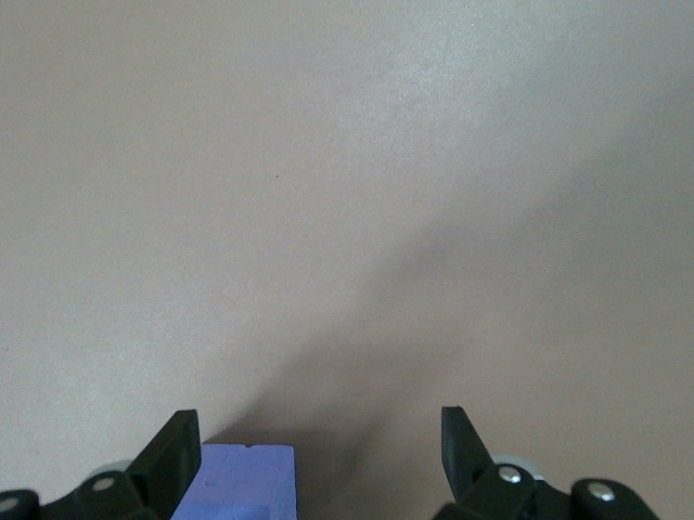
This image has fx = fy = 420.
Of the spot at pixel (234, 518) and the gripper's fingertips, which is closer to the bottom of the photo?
The spot at pixel (234, 518).
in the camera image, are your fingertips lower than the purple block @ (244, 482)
No.
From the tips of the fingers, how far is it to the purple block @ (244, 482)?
0.096 metres.
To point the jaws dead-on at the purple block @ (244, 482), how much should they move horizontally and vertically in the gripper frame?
0.045 metres left, 0.066 metres down.
